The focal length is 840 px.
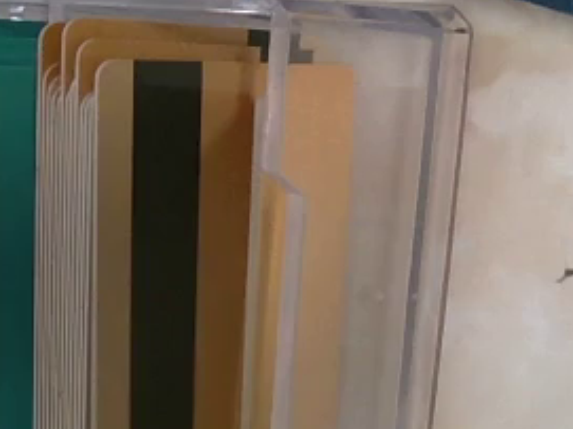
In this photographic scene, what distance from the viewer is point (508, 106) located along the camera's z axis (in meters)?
0.15

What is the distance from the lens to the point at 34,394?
124 millimetres

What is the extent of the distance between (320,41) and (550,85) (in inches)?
1.62

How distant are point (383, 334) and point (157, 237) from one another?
0.05 meters

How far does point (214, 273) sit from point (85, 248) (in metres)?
0.02

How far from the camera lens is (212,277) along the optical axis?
125 mm

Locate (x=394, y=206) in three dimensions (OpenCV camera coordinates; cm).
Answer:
(1.9, -0.2, 15.1)

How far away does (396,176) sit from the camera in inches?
5.93

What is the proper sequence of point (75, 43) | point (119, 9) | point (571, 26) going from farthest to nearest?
point (119, 9) > point (571, 26) > point (75, 43)

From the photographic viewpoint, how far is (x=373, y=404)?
15.8 centimetres

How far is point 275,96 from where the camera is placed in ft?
0.41

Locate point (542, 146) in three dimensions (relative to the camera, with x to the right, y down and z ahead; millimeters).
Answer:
(44, -12, 146)

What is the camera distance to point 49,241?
11.9 cm

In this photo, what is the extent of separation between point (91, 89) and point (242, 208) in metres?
0.03

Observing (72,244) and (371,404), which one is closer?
(72,244)

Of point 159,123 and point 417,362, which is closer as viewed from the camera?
point 159,123

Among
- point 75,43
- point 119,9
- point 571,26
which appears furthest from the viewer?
point 119,9

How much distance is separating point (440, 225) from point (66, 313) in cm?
7.0

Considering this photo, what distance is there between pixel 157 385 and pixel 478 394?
0.06 metres

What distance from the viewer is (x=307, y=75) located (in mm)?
133

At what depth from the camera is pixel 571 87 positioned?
14.3 centimetres

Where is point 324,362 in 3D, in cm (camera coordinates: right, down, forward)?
(0.6, 2.5, 14.0)

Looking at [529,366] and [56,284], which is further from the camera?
[529,366]
